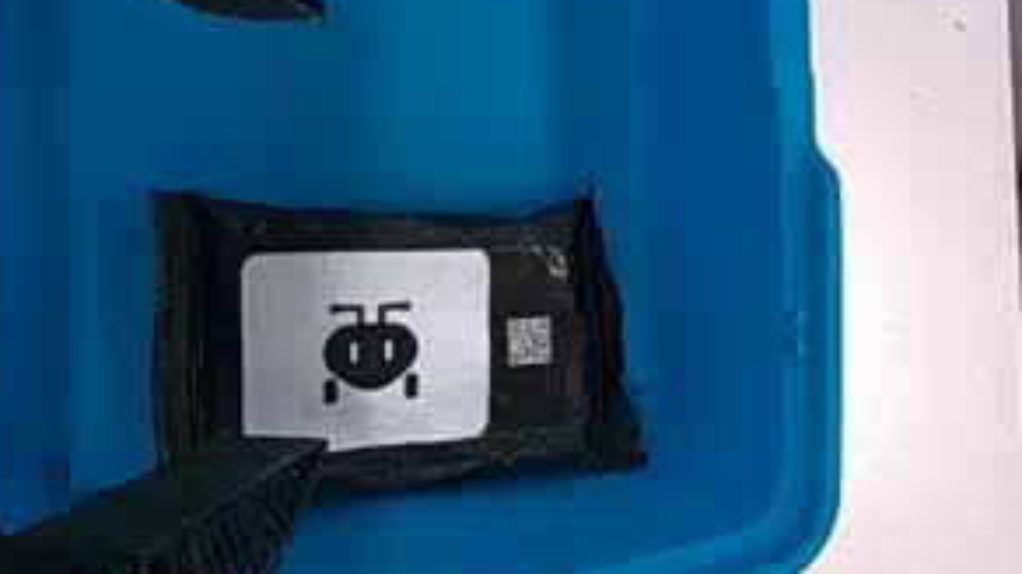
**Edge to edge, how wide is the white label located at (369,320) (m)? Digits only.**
0.07

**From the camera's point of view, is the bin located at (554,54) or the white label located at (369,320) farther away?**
bin

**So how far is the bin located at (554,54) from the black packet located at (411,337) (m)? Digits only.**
0.11

